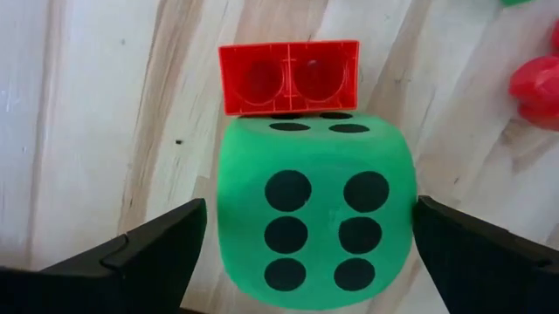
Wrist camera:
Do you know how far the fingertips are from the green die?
1.0cm.
